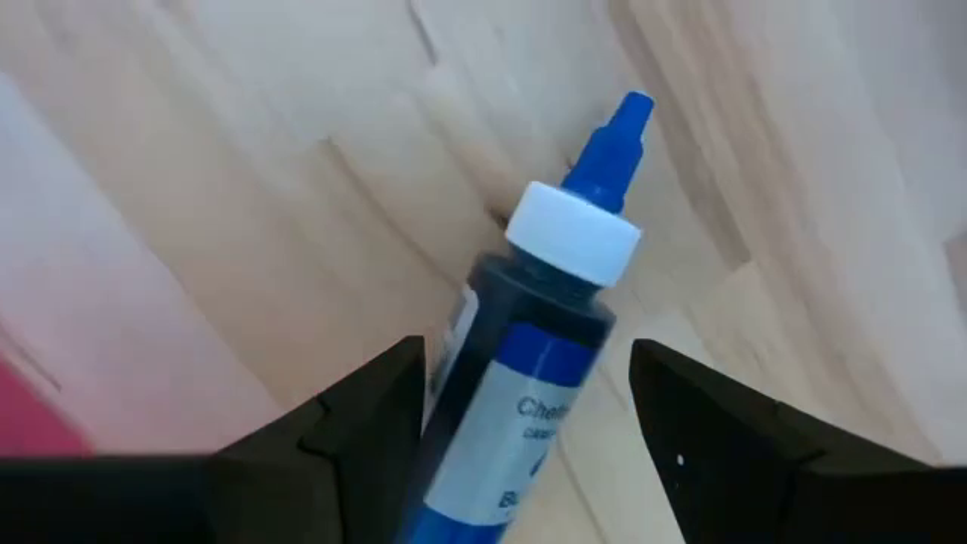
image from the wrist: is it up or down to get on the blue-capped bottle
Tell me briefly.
Up.
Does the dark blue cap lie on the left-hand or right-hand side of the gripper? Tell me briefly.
right
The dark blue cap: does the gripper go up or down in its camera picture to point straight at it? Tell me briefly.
Up in the wrist-cam view.
